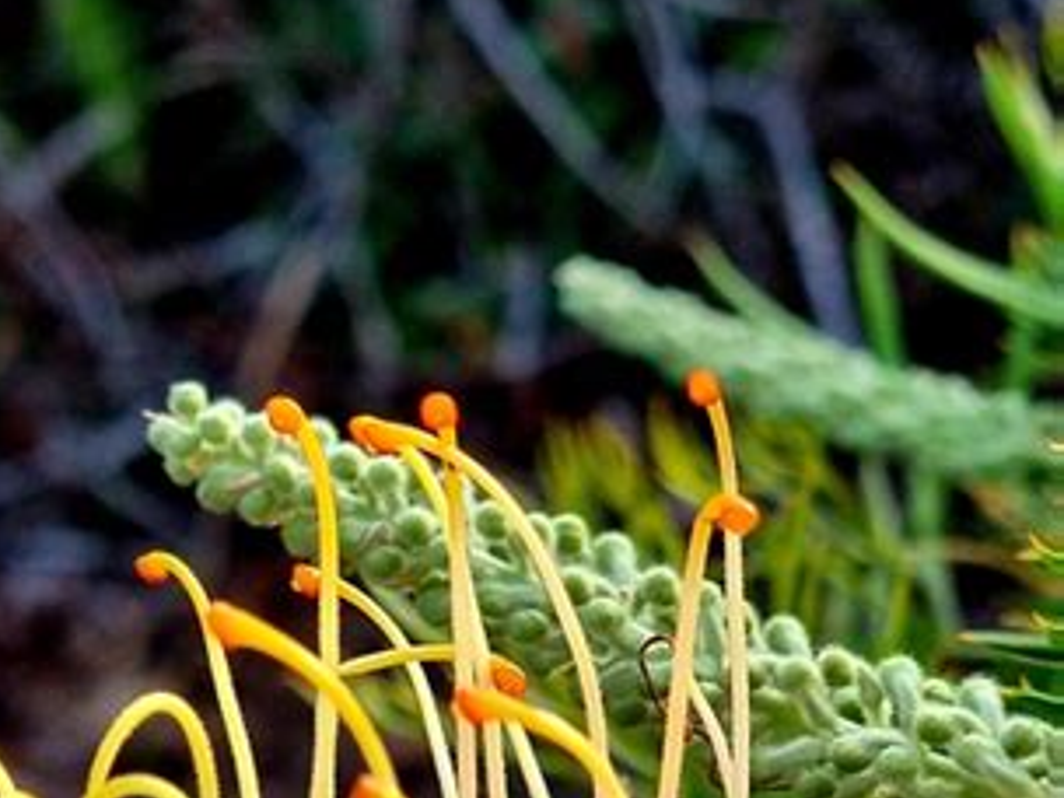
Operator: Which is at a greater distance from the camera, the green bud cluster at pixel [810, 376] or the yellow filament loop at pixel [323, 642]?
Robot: green bud cluster
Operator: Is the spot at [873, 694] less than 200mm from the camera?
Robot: no
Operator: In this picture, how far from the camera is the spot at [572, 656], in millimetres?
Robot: 363
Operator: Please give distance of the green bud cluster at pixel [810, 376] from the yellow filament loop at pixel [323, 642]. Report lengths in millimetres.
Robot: 182
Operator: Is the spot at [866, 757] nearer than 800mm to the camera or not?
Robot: yes
